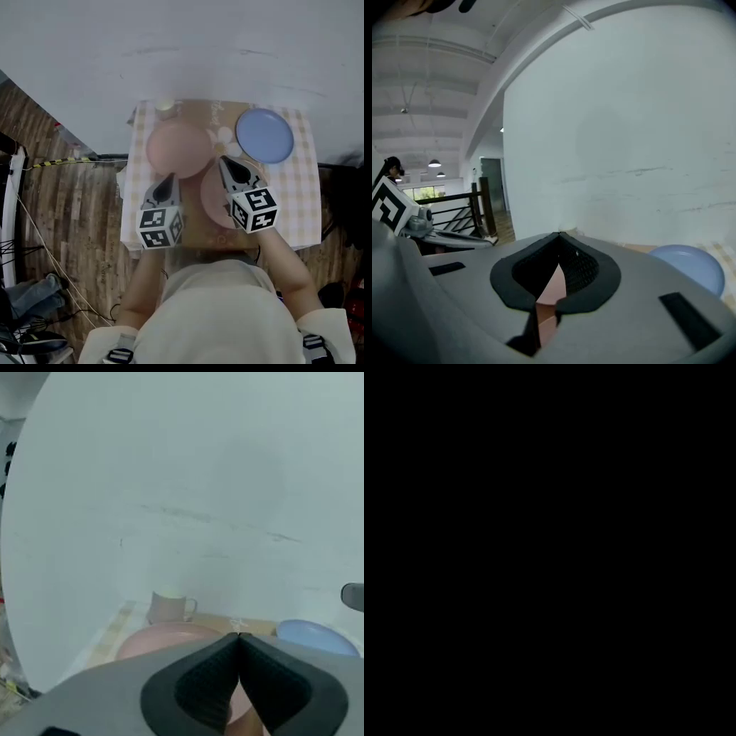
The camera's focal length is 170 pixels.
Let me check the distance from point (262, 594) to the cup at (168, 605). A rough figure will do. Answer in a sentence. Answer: Point (262, 594) and the cup at (168, 605) sit about 30 cm from each other.
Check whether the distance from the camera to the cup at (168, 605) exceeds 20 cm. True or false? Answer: True
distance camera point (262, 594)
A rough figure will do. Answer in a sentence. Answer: The camera is separated from point (262, 594) by 49 cm.
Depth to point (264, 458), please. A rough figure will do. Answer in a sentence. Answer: The depth at point (264, 458) is 43 cm.
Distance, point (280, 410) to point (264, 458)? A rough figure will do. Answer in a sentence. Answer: Point (280, 410) and point (264, 458) sit about 20 cm from each other.
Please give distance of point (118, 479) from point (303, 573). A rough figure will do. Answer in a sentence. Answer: From point (118, 479) to point (303, 573) it is 65 cm.
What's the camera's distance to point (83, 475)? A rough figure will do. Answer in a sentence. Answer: From the lens, point (83, 475) is about 48 cm away.
